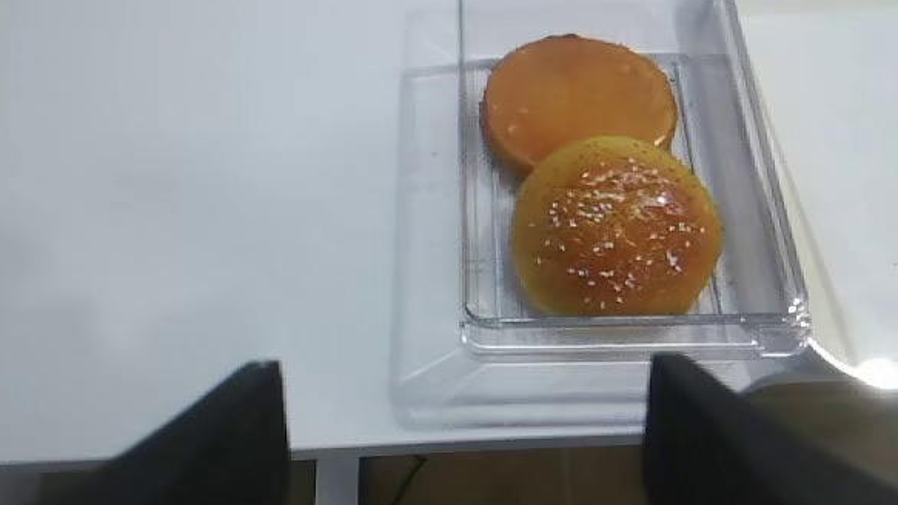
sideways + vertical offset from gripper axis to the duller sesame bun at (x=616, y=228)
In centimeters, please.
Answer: To line the gripper up with the duller sesame bun at (x=616, y=228) in its own frame, it should move 6.4 cm to the right and 2.5 cm down.
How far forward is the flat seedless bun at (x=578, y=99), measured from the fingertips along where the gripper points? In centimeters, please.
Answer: Around 27.6 cm to go.
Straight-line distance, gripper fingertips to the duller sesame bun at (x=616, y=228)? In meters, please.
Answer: The fingertips are 0.192 m from the duller sesame bun at (x=616, y=228).
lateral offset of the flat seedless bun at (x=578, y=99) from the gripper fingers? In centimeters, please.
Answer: Roughly 6.2 cm to the right for the flat seedless bun at (x=578, y=99).
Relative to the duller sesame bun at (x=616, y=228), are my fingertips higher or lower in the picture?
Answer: In the picture, the fingertips appear lower than the duller sesame bun at (x=616, y=228).
